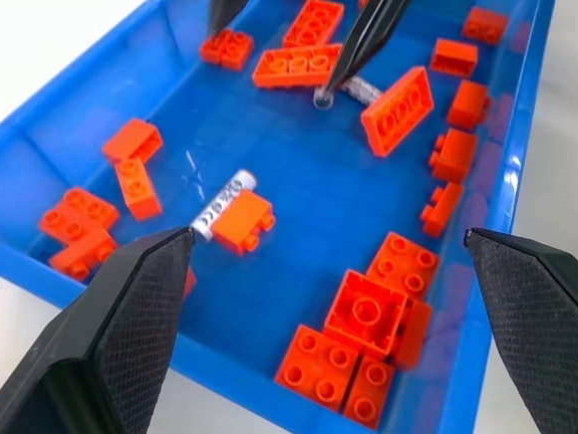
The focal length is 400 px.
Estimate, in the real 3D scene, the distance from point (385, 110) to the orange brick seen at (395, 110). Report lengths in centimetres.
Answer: 0.7 centimetres.
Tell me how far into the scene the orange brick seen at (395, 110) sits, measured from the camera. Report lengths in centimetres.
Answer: 24.9 centimetres.
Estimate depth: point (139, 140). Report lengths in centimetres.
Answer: 23.5 centimetres.
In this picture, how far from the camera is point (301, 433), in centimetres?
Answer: 12.1 centimetres.
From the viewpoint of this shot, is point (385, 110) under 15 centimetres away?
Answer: No.
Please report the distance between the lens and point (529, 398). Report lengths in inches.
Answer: 3.0 inches.
